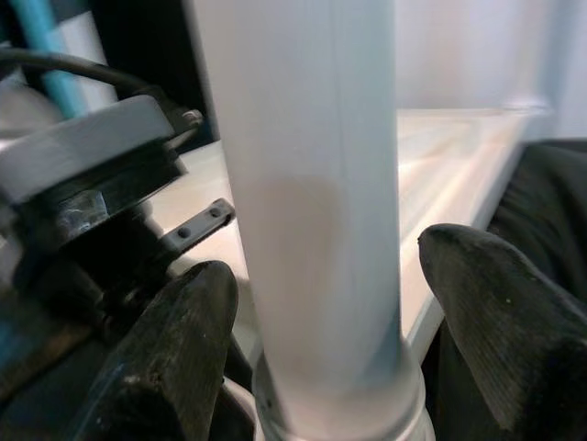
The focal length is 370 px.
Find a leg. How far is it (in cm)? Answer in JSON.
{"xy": [302, 185], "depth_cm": 8.0}
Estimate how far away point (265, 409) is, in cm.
10.6
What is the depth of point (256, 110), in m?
0.07
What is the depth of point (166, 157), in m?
0.10
